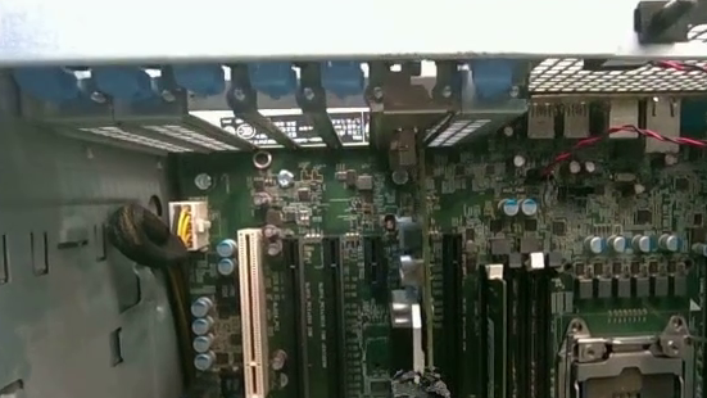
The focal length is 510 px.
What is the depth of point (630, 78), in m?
0.202
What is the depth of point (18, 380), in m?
0.147
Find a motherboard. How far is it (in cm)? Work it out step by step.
Location: (543, 286)
Edge pixels: (192, 289), (705, 293)
Size in the image = √((705 − 192)² + (293 − 289)²) = 513 px
Real size ≈ 27.4 cm
Depth = focal length × real size / size in the image = 510 × 27.4 / 513 = 27.2 cm
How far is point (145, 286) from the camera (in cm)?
21.4
